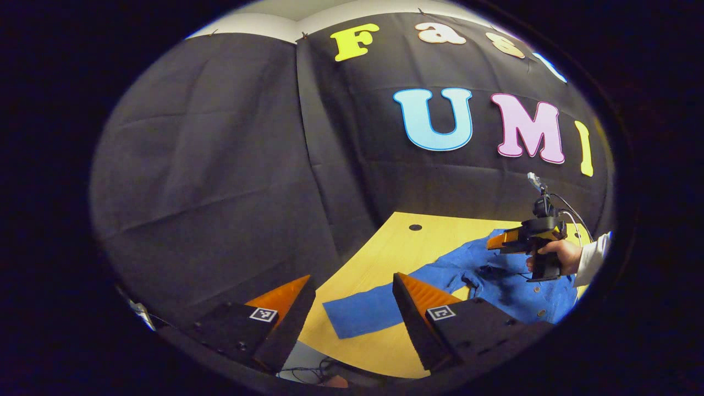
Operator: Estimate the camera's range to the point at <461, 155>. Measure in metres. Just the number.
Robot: 0.593
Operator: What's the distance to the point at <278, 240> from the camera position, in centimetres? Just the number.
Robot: 71.6
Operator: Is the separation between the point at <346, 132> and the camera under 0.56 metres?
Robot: no
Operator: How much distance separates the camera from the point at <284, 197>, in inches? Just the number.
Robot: 29.1
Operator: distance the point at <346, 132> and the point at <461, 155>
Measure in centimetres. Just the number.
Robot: 55.7
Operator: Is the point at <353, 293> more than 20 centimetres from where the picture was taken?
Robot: yes
